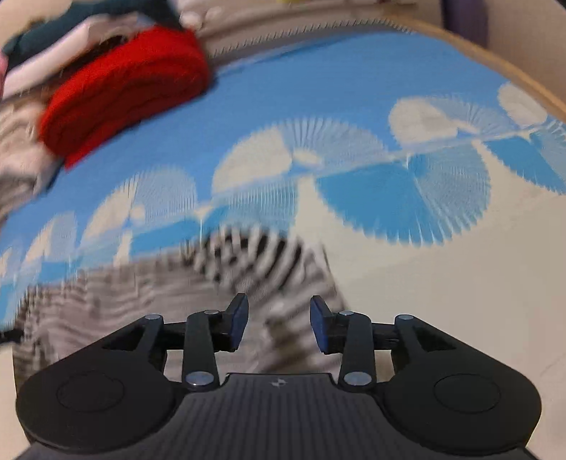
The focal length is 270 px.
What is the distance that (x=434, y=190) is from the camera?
30.2 centimetres

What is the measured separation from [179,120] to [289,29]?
727 mm

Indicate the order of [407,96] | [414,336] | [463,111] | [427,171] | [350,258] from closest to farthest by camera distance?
[414,336]
[350,258]
[427,171]
[463,111]
[407,96]

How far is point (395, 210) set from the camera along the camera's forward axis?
29.9cm

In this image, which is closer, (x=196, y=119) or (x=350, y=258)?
(x=350, y=258)

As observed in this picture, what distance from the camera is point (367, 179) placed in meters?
0.338

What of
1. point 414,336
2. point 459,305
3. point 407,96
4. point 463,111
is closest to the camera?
point 414,336

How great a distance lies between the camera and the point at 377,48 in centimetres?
64.3

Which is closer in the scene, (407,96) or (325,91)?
(407,96)

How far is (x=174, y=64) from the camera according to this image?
22.52 inches

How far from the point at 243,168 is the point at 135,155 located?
347 mm

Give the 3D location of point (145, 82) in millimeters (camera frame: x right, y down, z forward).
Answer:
(-366, -396, 565)

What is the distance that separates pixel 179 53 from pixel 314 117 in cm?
45.3

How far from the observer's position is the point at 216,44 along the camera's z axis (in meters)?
0.928

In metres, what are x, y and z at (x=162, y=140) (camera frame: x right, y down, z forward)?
(-0.286, -0.215, 0.566)

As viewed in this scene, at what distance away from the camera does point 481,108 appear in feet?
1.259

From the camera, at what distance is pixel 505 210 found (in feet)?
0.838

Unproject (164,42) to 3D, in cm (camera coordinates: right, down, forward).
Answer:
(-34.3, -55.1, 57.8)

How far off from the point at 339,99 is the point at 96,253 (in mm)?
542

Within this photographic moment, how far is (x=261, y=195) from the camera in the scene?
1.193ft

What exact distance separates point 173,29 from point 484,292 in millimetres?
1001

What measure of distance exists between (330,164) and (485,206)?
0.224 m

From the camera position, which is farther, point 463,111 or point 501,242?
point 463,111
